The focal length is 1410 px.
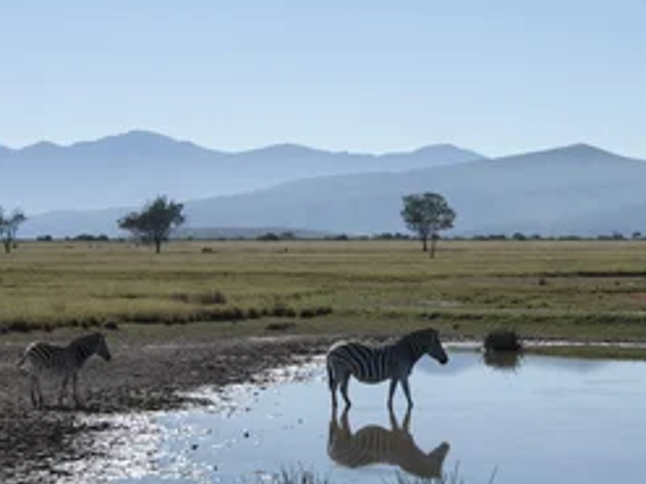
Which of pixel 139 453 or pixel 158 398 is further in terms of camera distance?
pixel 158 398

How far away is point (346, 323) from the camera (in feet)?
177

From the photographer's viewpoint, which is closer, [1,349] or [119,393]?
[119,393]

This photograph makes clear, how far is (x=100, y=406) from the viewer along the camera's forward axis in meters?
31.1

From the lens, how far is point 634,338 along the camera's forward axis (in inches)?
1867

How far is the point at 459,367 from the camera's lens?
41251mm

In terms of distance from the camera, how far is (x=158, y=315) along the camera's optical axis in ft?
182

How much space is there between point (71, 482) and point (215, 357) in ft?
67.6

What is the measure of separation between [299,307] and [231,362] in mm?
18739

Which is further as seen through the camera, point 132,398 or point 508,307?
point 508,307

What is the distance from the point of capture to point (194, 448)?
2555 cm

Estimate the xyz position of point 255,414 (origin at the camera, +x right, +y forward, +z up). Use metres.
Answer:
(-1.47, 30.47, -3.75)

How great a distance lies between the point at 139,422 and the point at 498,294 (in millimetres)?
39755

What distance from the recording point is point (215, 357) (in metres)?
42.7

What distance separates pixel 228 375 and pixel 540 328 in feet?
56.0

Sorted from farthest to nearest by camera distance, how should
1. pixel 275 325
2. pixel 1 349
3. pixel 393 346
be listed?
pixel 275 325 → pixel 1 349 → pixel 393 346

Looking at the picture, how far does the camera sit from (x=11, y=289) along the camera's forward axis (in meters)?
71.8

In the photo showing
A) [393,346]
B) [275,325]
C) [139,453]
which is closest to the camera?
[139,453]

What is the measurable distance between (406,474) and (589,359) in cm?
2098

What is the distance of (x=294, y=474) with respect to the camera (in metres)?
22.5

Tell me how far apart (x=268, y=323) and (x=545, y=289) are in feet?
66.9

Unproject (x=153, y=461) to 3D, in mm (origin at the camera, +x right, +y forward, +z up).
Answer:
(-2910, 24054, -3764)

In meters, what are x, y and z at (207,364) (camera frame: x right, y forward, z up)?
(-3.28, 40.17, -3.51)
